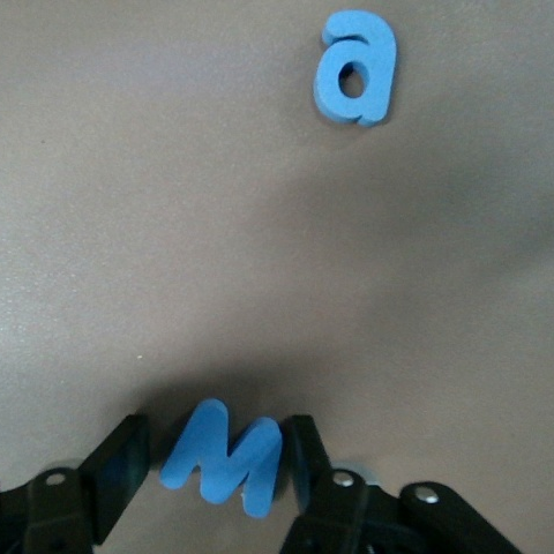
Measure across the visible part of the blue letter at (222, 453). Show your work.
Physical size ≈ 3.4 cm
Edge pixels: (179, 439), (276, 472)
Size in pixels = √((276 - 179)² + (472 - 439)²) = 102 px
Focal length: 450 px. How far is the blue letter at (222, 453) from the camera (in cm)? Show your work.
Distance from the camera = focal length · physical size / size in pixels = 450 · 3.4 / 102 = 15.0 cm
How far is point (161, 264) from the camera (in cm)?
14.9
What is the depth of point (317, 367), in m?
0.15
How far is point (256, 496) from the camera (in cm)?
14.7
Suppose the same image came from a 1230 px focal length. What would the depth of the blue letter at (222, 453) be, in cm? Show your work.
Distance from the camera = focal length · physical size / size in pixels = 1230 · 3.4 / 102 = 41.0 cm
